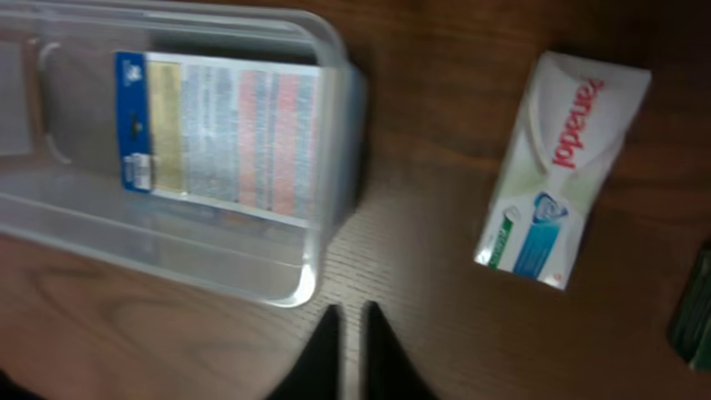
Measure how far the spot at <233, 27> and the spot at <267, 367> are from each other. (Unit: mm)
281

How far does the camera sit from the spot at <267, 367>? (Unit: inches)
12.7

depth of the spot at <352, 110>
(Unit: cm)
23.3

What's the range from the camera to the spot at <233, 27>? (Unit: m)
0.252

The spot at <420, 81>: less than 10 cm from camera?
nope

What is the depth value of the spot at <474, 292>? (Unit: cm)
24.9

